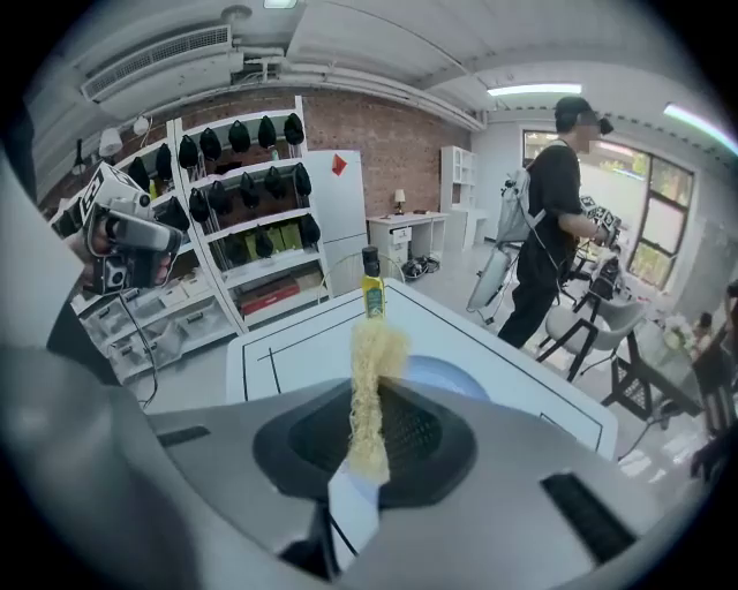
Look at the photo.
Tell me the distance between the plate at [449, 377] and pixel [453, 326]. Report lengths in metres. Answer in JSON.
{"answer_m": 0.167}
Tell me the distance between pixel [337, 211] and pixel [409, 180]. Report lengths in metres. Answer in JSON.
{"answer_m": 1.651}
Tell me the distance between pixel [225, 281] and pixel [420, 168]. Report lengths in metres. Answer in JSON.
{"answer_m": 3.093}
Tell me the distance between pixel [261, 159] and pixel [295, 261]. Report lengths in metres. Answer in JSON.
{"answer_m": 1.210}
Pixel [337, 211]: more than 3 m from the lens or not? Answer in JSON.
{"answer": false}
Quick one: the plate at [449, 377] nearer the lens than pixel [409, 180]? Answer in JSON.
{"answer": true}
